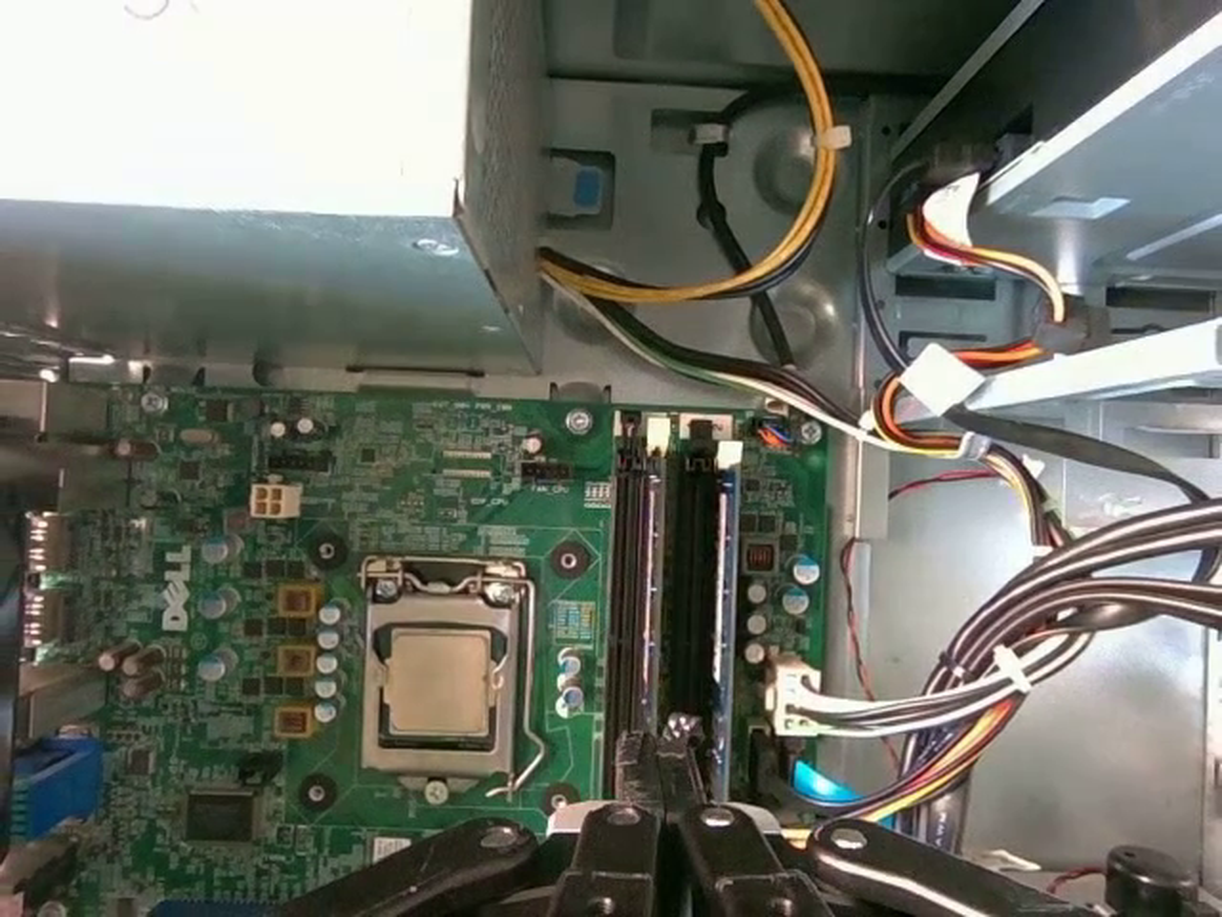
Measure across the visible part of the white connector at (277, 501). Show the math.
Actual size ≈ 1.4 cm
Endpoints: (251, 501), (300, 501)
Apparent size = 300 - 251 = 49 px
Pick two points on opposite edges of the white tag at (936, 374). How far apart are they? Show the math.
Actual size ≈ 1.4 cm
Endpoints: (919, 357), (962, 400)
Apparent size = √((962 - 919)² + (400 - 357)²) = 61 px
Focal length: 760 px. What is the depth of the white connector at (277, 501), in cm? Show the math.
Distance = focal length × actual size / apparent size = 760 × 1.4 / 49 = 21.7 cm
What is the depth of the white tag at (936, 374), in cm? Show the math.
Distance = focal length × actual size / apparent size = 760 × 1.4 / 61 = 17.4 cm
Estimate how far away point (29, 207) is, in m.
0.099
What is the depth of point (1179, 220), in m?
0.190
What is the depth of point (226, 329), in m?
0.187
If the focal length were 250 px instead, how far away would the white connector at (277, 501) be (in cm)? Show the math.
Distance = focal length × actual size / apparent size = 250 × 1.4 / 49 = 7.1 cm
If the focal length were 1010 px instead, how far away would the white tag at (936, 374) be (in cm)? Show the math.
Distance = focal length × actual size / apparent size = 1010 × 1.4 / 61 = 23.2 cm
